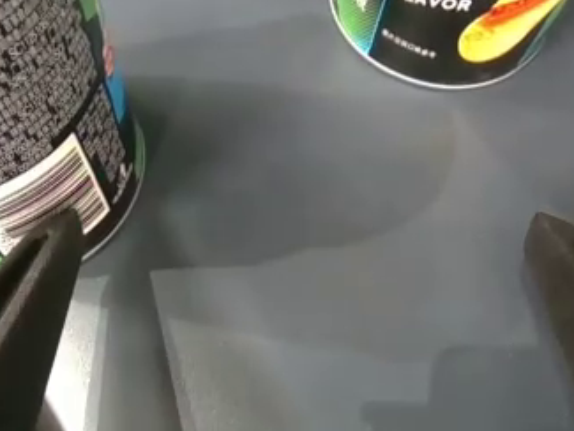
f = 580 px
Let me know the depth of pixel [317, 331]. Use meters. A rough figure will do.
Around 0.14 meters
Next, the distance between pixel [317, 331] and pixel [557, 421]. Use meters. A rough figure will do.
Around 0.06 meters
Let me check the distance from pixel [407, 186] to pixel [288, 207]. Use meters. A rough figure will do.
Around 0.03 meters
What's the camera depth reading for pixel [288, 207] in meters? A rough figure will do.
Around 0.15 meters
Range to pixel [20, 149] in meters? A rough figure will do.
Around 0.10 meters
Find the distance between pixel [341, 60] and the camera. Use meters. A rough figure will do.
Around 0.17 meters
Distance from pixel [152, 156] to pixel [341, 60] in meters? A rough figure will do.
Around 0.06 meters
